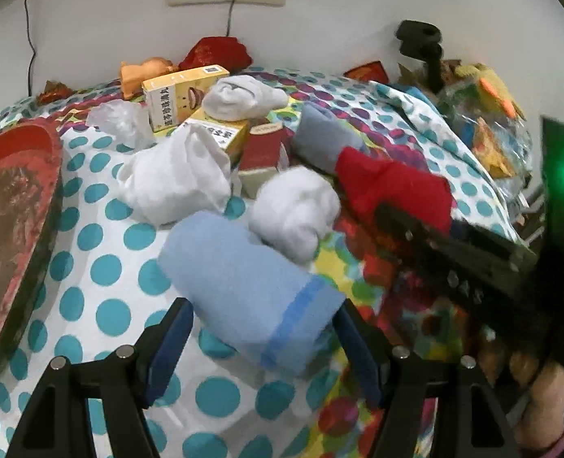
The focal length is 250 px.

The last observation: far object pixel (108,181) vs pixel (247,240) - Pixel (108,181).
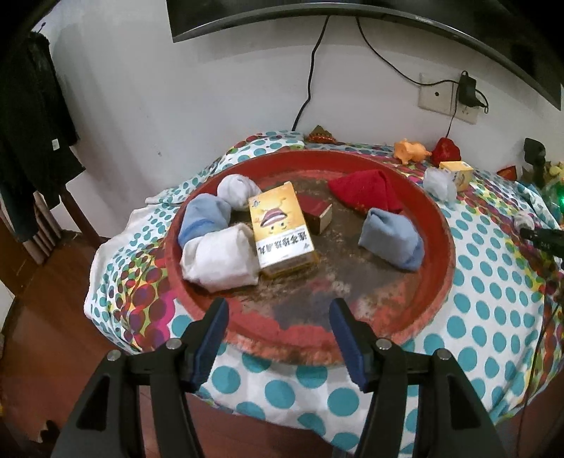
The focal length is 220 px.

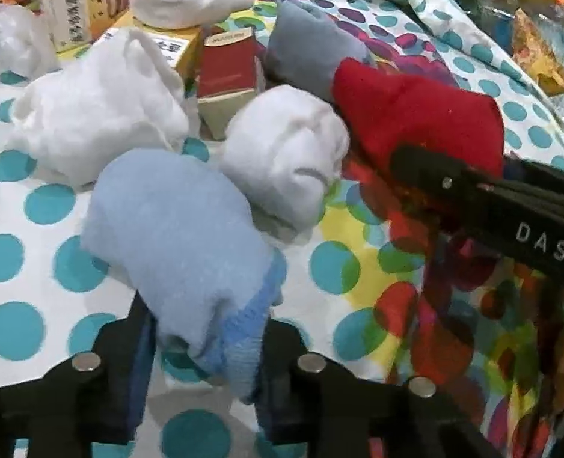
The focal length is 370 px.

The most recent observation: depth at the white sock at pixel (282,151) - 13.3 cm.
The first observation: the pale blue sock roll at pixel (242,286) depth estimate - 10.9 cm.
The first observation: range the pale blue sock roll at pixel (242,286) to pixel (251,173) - 8.9 cm.
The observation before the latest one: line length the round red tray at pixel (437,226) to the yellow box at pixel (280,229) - 18.3 cm.
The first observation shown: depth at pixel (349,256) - 17.3 cm.
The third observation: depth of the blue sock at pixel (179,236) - 10.0 cm.
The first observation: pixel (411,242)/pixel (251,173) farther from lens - Pixel (251,173).
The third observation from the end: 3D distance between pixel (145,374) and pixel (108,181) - 17.7 cm.
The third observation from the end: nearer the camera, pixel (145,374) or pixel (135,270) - Pixel (145,374).
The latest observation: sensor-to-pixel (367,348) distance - 12.8 cm.
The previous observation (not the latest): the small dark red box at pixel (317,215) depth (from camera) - 22.8 cm.
